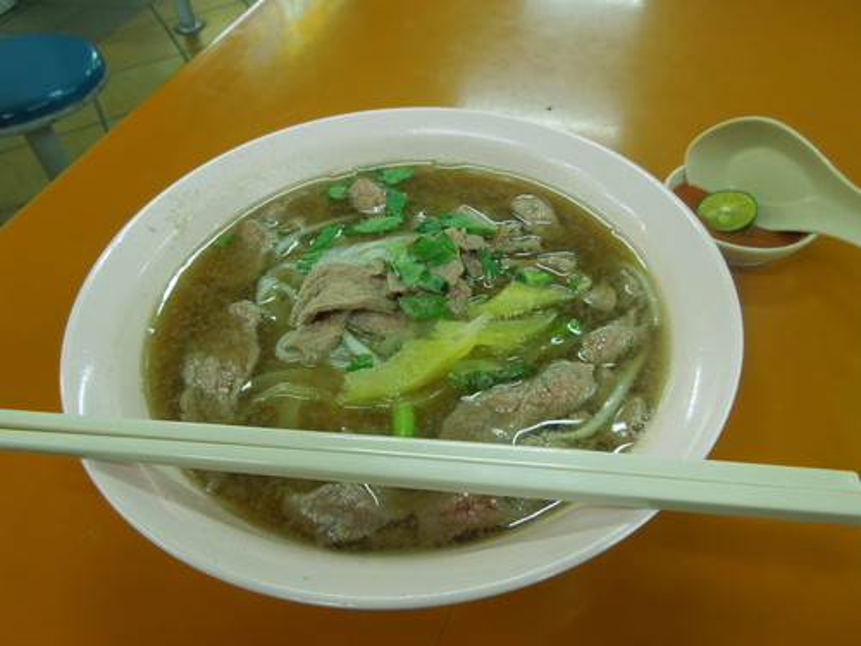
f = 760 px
Can you estimate how wide the rice noodle @ (607, 405) actually is?
Answer: 0.5 cm
What's the actual width across the green vegetable slice @ (414, 364)?
Answer: 1.6 cm
Camera-to-sliced beef @ (520, 403) range?
Answer: 25.2 cm
Distance of the green vegetable slice @ (414, 364) from the lens?
Answer: 26.3 cm
